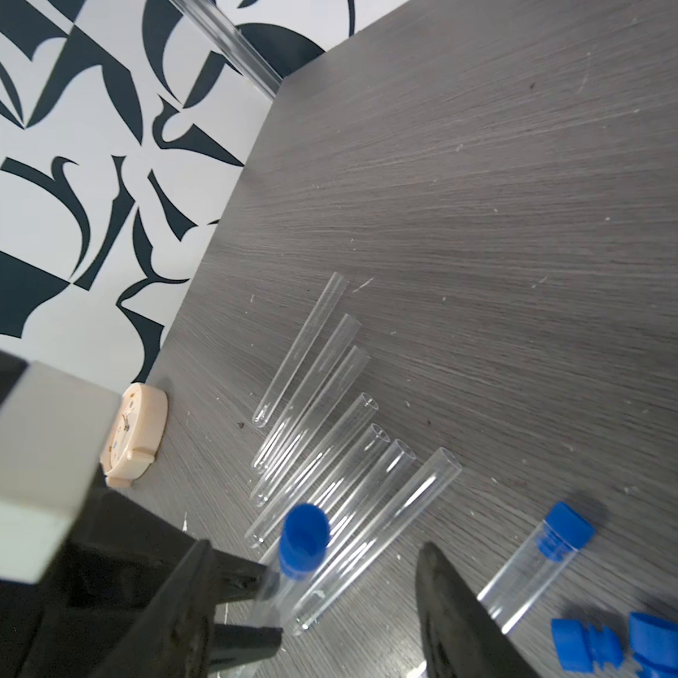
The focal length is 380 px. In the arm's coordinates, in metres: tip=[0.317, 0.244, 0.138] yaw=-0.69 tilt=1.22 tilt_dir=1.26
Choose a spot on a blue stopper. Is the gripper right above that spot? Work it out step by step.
Blue stopper: pixel (657, 637)
Spot straight below the gripper: (533, 588)
Gap right in the picture ≈ 0.041 m
Gap up in the picture ≈ -0.015 m
Picture right, in the arm's axes = (cos(yaw), sin(yaw)) = (cos(-0.69), sin(-0.69)) = (0.771, -0.637)
Picture up, in the arm's axes = (-sin(yaw), cos(yaw)) = (0.637, 0.771)
Move = gap right * picture right + gap up * picture up = 0.041 * (0.771, -0.637) + (-0.015) * (0.637, 0.771) = (0.022, -0.038) m
Target = tip + move = (0.317, 0.244) + (0.022, -0.038) = (0.339, 0.206) m
Length of the move = sqrt(0.022^2 + (-0.038)^2) = 0.044 m
Lined up (within 0.02 m)? 0.044 >= 0.02, so no
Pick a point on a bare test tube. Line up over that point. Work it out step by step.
Bare test tube: pixel (329, 298)
Spot straight below the gripper: (533, 588)
Gap right in the picture ≈ -0.121 m
Gap up in the picture ≈ 0.224 m
Picture right, in the arm's axes = (cos(yaw), sin(yaw)) = (cos(-0.69), sin(-0.69)) = (0.771, -0.637)
Picture up, in the arm's axes = (-sin(yaw), cos(yaw)) = (0.637, 0.771)
Move = gap right * picture right + gap up * picture up = -0.121 * (0.771, -0.637) + 0.224 * (0.637, 0.771) = (0.049, 0.250) m
Target = tip + move = (0.317, 0.244) + (0.049, 0.250) = (0.366, 0.494) m
Length of the move = sqrt(0.049^2 + 0.250^2) = 0.255 m
Already lined up (within 0.02 m)? 0.255 >= 0.02, so no
